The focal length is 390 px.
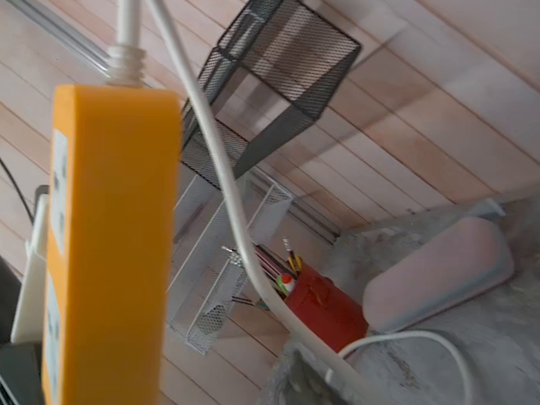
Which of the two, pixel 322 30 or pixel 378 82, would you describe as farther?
pixel 378 82

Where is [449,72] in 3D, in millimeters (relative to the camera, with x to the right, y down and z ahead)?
(192, -142, 528)

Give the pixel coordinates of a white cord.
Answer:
(228, 180)

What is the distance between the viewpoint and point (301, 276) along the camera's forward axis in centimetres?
61.9

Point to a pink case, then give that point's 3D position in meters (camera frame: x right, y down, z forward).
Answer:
(442, 275), at (0.178, 0.073, 0.534)

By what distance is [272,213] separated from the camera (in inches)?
31.24

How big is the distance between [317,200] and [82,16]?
63.1 centimetres

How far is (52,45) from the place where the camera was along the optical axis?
2.582 ft

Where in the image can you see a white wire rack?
[232,257]

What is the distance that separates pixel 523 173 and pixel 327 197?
1.074 feet

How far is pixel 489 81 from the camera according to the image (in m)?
0.517

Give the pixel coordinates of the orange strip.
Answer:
(110, 280)

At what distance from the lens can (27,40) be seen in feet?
2.513

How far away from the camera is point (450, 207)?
67.4cm

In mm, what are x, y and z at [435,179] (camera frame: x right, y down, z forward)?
(226, -35, 685)

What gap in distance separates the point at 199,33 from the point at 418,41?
31.7 cm

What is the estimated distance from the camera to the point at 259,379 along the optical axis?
83.3 cm

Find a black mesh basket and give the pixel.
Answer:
(278, 63)

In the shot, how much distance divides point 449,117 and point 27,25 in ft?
2.758

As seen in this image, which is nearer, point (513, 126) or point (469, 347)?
point (469, 347)

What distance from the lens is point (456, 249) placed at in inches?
20.92

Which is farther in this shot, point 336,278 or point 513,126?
point 336,278
